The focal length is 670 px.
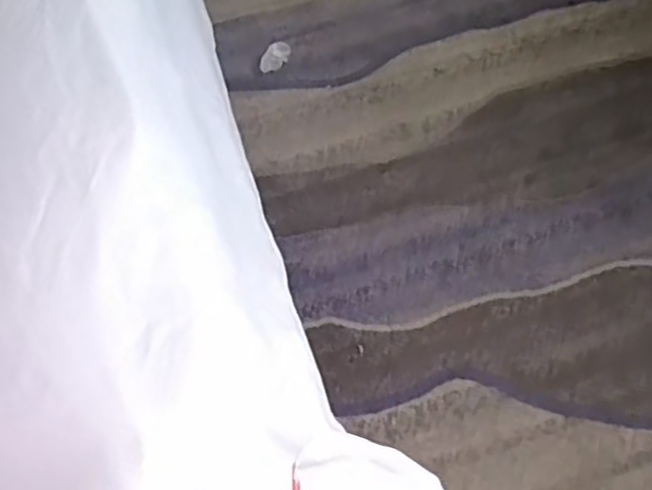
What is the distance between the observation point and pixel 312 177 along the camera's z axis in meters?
0.96

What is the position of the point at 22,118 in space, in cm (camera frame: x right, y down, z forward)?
(-13.2, -5.5, 29.1)

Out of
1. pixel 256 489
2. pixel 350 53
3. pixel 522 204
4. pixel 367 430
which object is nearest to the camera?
pixel 256 489

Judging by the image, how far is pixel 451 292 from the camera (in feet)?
2.76

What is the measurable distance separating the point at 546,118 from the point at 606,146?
0.10 metres

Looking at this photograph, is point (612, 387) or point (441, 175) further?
point (441, 175)

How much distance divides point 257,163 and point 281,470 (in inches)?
27.82

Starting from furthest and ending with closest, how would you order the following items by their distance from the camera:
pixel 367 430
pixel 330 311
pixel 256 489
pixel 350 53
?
pixel 350 53
pixel 330 311
pixel 367 430
pixel 256 489

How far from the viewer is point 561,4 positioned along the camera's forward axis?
3.849 feet

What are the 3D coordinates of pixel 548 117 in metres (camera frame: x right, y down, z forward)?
(0.333, -0.190, 1.000)

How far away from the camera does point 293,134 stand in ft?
3.32

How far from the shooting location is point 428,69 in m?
1.08

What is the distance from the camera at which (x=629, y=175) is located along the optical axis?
0.93 meters

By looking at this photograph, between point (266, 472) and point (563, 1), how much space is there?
3.671 feet

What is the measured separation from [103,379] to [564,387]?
665 mm

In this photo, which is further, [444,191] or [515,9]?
[515,9]

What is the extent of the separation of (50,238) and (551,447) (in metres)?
0.64

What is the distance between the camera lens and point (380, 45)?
112.1 cm

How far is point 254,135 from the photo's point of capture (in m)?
1.01

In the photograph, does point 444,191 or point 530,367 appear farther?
point 444,191

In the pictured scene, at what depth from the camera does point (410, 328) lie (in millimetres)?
814

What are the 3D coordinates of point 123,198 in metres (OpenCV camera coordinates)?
(-0.083, -0.019, 0.273)

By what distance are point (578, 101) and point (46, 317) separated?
95.2cm
